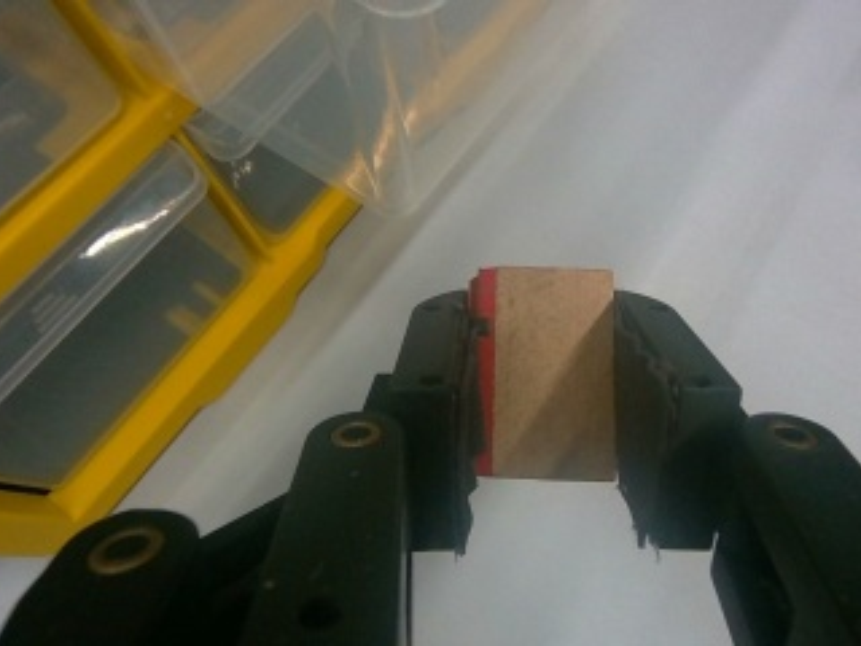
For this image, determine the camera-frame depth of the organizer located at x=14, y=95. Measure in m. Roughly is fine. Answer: Approx. 0.14 m.
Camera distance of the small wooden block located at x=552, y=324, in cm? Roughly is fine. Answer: Approx. 9 cm.
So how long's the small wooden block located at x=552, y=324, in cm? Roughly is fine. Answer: Approx. 3 cm.
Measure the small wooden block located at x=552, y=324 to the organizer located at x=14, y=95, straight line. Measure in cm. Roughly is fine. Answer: Approx. 14 cm.
